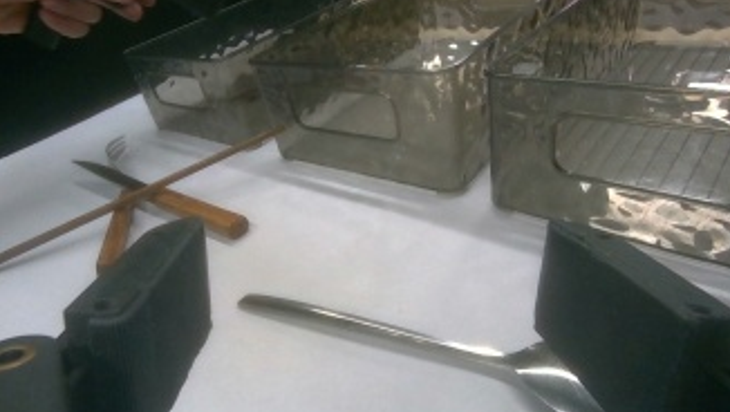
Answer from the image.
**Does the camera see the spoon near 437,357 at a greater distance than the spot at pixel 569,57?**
no

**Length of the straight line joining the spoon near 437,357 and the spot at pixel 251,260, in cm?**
around 12 cm

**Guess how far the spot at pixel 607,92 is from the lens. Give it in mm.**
around 198 mm

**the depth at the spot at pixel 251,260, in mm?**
around 269 mm

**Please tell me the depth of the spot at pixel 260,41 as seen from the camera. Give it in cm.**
around 37 cm

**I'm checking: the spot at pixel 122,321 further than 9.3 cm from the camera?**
no

